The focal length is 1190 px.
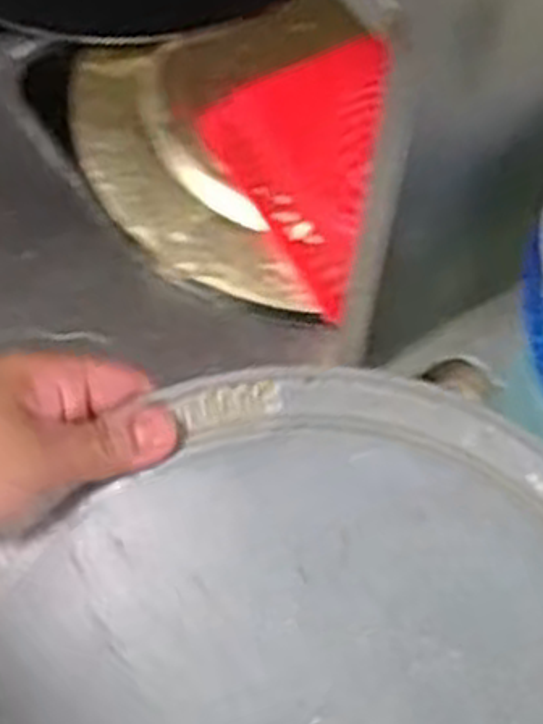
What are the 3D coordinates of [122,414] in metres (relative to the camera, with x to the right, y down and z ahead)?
(-0.055, 0.020, 0.442)

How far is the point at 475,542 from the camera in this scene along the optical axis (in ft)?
1.485

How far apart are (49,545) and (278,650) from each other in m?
0.097

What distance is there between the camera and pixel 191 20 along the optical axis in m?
0.797

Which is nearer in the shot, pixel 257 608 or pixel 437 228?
pixel 257 608

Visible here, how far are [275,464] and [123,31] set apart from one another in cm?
43.9

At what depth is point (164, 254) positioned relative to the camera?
28.48 inches

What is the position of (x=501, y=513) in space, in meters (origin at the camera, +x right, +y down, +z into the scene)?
(0.089, 0.058, 0.454)

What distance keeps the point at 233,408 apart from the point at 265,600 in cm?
7.5

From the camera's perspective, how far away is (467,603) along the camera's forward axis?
1.483 feet

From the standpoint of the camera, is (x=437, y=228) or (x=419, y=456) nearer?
(x=419, y=456)

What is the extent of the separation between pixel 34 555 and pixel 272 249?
1.039 ft

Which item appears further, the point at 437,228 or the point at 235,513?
the point at 437,228

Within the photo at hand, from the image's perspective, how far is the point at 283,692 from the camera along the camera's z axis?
451mm

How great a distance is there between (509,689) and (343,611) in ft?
0.240

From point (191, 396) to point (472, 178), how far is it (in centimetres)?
20.5

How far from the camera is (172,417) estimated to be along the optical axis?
0.448m

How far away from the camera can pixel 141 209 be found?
0.737 m

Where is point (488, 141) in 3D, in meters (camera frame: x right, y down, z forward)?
(0.099, -0.098, 0.564)

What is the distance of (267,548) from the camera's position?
1.471 ft

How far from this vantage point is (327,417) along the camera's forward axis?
45.1 cm
